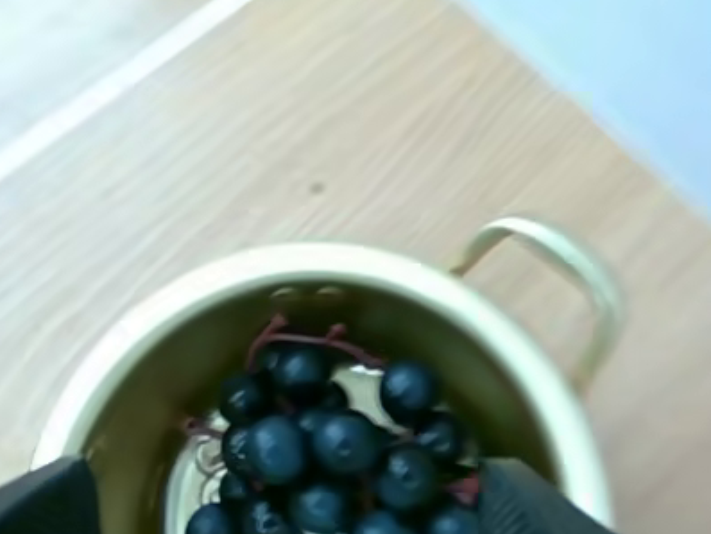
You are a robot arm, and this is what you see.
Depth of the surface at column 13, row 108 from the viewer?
Approximately 32.6 cm

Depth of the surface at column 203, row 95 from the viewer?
Approximately 32.6 cm

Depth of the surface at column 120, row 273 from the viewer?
Approximately 29.6 cm

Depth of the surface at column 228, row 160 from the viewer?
Approximately 31.4 cm

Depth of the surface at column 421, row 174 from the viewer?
Approximately 30.7 cm

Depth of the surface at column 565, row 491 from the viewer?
Approximately 19.1 cm

